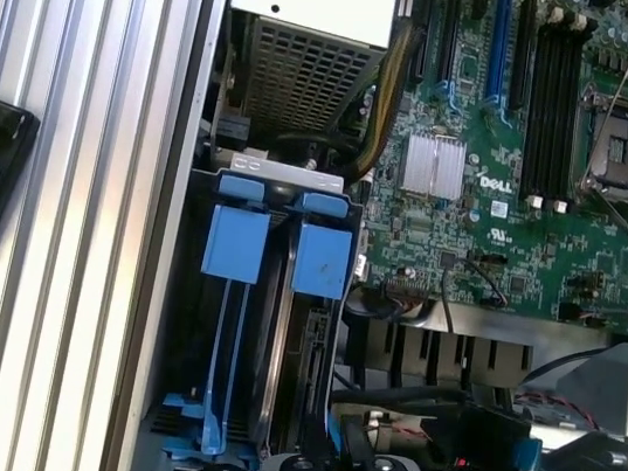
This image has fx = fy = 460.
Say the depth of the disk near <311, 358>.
0.174 meters.
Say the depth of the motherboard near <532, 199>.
0.332 meters.
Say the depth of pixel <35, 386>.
0.290 meters.
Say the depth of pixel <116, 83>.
0.320 meters.
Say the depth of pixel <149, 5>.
0.331 meters.
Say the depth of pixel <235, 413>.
0.193 meters.
